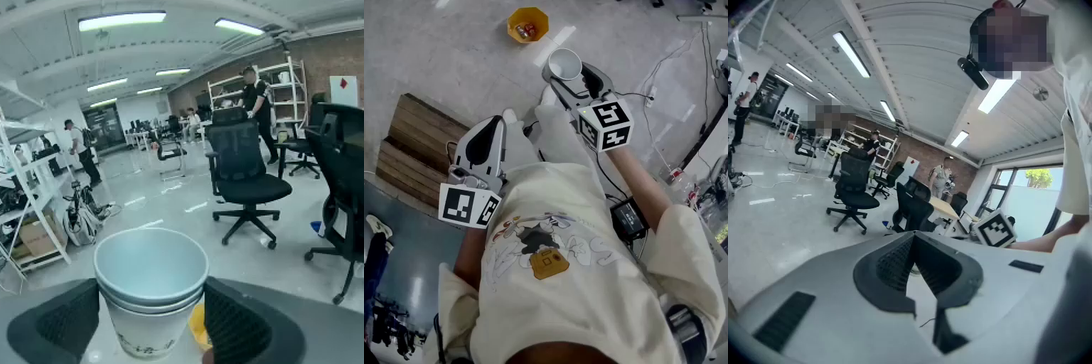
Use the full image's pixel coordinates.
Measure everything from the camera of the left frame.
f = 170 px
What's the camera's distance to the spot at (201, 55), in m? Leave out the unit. 4.61
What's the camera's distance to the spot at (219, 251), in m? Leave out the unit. 1.29
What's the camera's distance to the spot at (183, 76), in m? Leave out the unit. 5.95
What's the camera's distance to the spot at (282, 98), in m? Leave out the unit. 3.76
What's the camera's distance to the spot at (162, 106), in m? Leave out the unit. 6.06
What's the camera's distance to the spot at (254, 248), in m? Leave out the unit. 1.26
